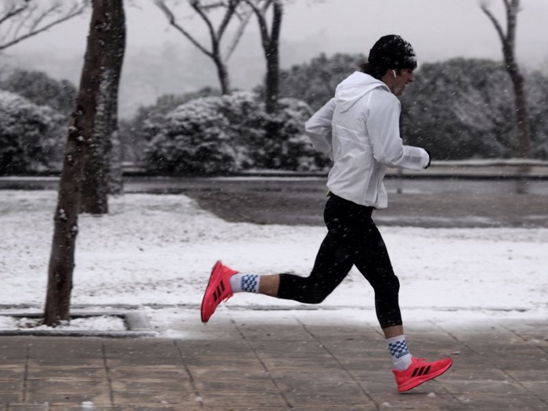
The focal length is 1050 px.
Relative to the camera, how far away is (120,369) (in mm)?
5445

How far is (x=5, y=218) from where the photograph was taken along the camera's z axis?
13.4 metres

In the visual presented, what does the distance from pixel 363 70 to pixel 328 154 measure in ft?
1.60

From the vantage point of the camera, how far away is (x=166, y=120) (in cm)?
2408

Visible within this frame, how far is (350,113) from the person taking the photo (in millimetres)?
5164

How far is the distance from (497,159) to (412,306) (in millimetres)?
22515

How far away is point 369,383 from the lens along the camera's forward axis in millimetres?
5348

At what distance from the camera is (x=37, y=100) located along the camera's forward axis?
2600 centimetres

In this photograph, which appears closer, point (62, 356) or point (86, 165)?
point (62, 356)

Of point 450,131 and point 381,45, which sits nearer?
point 381,45

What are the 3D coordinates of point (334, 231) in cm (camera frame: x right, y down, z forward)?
(30, 13, 525)

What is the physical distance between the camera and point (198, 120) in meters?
23.9

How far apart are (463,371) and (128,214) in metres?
8.69

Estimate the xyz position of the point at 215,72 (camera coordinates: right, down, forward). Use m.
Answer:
(-1.75, -4.00, 31.64)

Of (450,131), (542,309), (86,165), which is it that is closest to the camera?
(542,309)

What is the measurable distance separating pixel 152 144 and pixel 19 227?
1172 cm

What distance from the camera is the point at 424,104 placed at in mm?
28141

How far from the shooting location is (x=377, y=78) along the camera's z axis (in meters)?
5.27

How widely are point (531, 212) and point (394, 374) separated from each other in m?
11.4

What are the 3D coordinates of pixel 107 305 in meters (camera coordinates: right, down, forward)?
(-1.19, 0.72, 7.52)

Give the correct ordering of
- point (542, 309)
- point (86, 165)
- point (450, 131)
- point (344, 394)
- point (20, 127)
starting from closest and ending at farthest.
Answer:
point (344, 394) < point (542, 309) < point (86, 165) < point (20, 127) < point (450, 131)

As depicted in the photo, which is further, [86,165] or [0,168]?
[0,168]

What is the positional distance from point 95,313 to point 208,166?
17.1m
